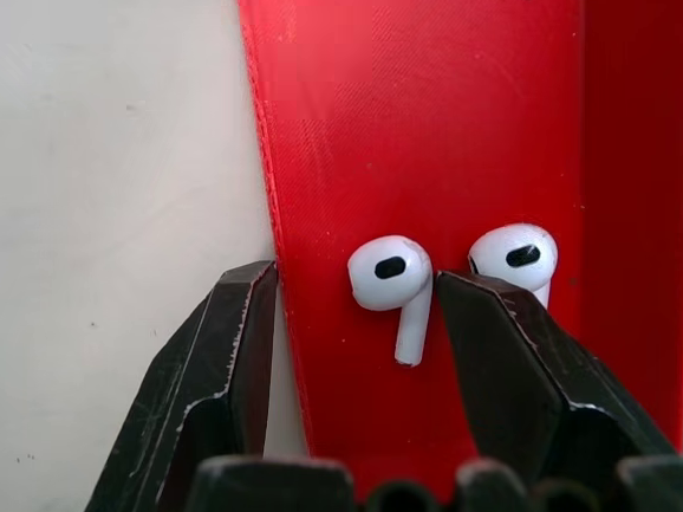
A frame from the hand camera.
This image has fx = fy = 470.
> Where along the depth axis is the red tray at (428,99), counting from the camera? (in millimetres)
approx. 103 mm
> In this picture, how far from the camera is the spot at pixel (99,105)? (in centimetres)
approx. 9.6 cm
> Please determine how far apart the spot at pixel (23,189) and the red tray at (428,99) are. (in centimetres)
approx. 9.0 cm
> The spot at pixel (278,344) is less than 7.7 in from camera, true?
yes
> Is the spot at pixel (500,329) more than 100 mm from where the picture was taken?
no
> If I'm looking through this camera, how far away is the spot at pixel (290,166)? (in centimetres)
approx. 10.3 cm
